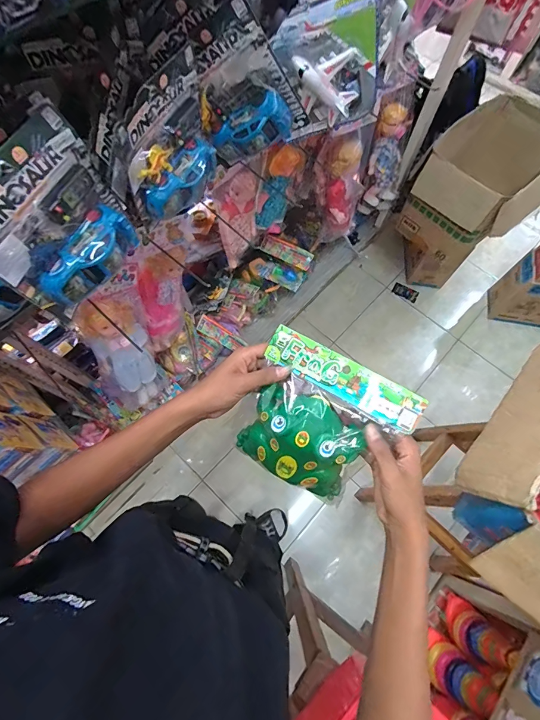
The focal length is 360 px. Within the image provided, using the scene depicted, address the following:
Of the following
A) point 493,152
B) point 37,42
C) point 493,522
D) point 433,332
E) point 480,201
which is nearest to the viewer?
point 37,42

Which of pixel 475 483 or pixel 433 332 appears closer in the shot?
pixel 475 483

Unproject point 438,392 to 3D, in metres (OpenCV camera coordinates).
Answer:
(0.709, 0.136, 1.497)

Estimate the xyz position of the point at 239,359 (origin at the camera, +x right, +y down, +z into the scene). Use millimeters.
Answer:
(-37, 0, 431)

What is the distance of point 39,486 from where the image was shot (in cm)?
37.8

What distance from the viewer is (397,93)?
3.764ft

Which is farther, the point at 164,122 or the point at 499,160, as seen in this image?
the point at 499,160

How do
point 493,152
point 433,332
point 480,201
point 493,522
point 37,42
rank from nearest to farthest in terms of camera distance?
point 37,42 → point 493,522 → point 480,201 → point 493,152 → point 433,332

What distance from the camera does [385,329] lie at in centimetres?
157.8

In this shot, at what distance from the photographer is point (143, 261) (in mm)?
911

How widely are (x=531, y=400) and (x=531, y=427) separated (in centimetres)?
6.5

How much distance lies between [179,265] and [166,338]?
260mm

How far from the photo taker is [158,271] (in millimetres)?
951

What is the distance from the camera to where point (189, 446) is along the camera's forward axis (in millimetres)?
1383

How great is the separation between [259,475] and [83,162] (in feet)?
4.289

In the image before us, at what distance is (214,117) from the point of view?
0.655 meters

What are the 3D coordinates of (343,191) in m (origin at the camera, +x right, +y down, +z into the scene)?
(0.244, -0.561, 1.184)

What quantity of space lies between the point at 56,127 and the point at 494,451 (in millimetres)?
801

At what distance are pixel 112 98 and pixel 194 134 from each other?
0.143 m

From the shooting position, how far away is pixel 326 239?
1371 mm

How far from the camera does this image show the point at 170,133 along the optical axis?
0.540 metres

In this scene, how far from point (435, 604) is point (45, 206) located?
143.6 cm

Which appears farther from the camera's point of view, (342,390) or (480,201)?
(480,201)
